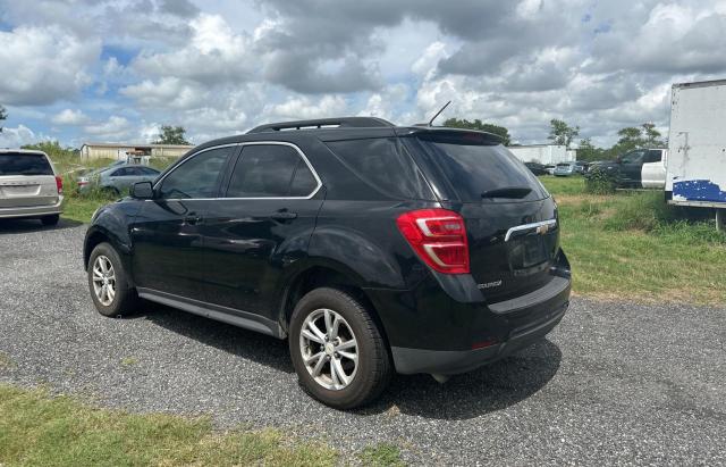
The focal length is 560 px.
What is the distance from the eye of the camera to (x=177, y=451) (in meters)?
2.91

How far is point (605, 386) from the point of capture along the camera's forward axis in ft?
12.8

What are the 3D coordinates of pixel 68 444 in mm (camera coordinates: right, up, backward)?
(-1552, -1112, -2945)

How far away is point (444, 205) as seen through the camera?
3.15 metres

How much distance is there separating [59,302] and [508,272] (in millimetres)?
4780

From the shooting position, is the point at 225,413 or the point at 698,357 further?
the point at 698,357

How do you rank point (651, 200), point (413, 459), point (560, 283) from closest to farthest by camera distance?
point (413, 459), point (560, 283), point (651, 200)

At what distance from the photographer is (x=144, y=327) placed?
509cm

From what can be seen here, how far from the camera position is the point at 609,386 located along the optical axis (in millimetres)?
3893

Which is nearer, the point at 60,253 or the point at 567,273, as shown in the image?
the point at 567,273

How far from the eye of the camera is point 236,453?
291cm

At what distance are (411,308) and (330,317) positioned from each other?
0.60m

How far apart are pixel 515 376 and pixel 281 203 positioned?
2.09 meters

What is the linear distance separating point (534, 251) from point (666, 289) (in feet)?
13.7

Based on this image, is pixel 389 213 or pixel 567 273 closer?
pixel 389 213

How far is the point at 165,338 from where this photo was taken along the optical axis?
15.8ft

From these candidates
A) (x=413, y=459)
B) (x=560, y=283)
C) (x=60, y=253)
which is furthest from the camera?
(x=60, y=253)

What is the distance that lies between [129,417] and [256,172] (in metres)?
1.85

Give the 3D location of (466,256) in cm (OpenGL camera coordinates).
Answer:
(58, -13, -312)

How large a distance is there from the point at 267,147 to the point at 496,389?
93.8 inches

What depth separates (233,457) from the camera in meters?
2.88

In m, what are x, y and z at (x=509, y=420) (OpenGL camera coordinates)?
(0.89, -1.13, -3.37)

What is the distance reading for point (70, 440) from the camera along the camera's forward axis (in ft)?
9.82
